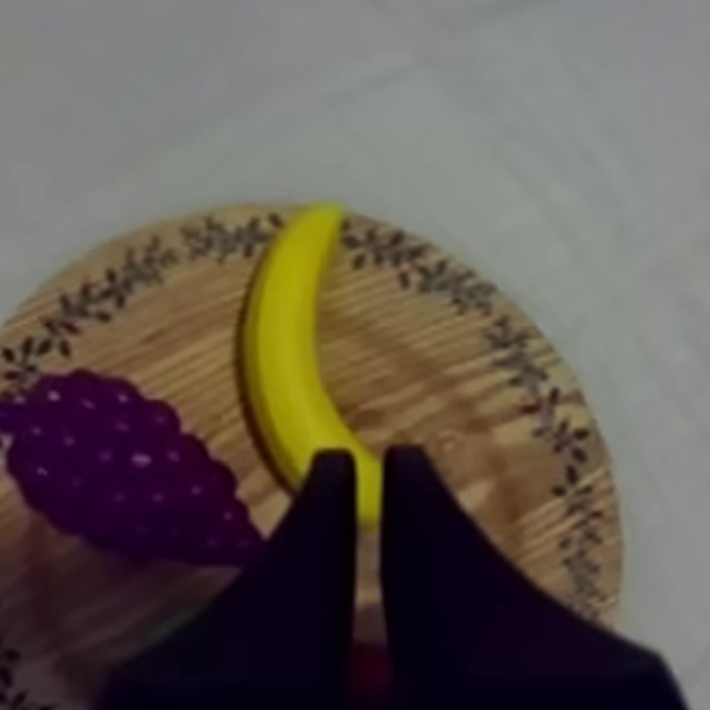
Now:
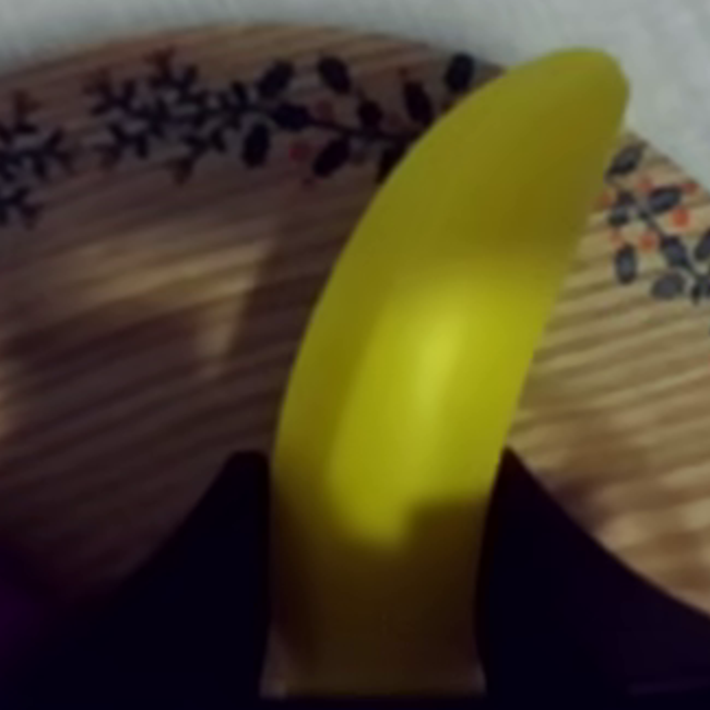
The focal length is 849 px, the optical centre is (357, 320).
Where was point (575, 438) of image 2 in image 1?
[398, 357]
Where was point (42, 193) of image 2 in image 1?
[165, 272]
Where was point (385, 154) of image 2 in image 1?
hidden
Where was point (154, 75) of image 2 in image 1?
[206, 225]
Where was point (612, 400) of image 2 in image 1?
[409, 338]
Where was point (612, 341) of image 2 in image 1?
[404, 312]
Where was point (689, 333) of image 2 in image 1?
[439, 305]
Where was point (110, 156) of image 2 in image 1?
[192, 257]
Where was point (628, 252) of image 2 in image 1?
[403, 274]
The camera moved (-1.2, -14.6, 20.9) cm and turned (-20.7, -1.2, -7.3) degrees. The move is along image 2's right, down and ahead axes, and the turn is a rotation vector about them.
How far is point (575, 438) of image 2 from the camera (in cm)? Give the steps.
In image 1: (398, 357)
Lens distortion: too large to triangulate
Estimated depth ≈ 17.0 cm
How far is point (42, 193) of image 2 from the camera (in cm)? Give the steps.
In image 1: (165, 272)
Lens distortion: too large to triangulate
Estimated depth ≈ 14.8 cm
